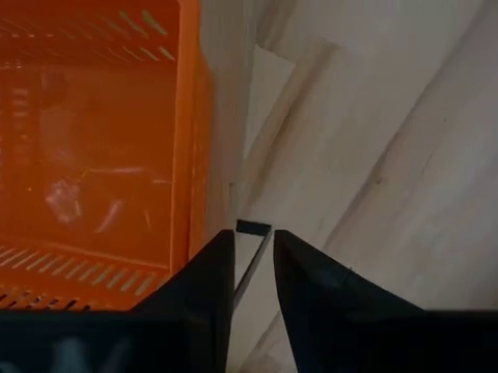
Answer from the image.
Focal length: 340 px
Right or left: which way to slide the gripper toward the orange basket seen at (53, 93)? left
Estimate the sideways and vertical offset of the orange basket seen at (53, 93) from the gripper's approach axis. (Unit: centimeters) left: 12.9 and up: 4.0
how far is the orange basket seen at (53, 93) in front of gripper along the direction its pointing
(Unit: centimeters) 13.9
